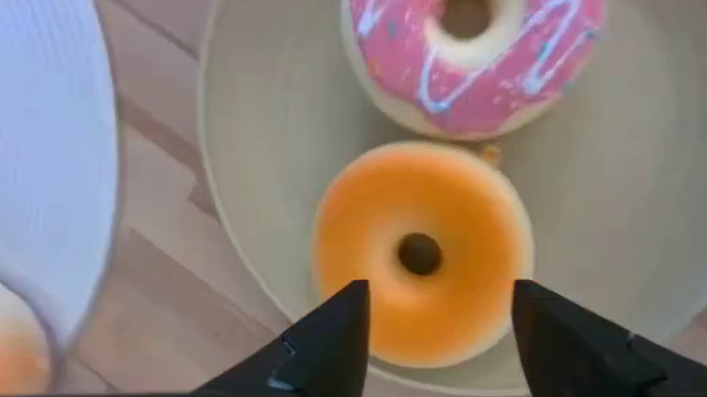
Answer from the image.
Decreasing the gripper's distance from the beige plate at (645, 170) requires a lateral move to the right.
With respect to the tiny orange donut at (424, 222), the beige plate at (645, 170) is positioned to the right in the frame.
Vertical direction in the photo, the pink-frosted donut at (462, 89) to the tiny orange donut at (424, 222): down.
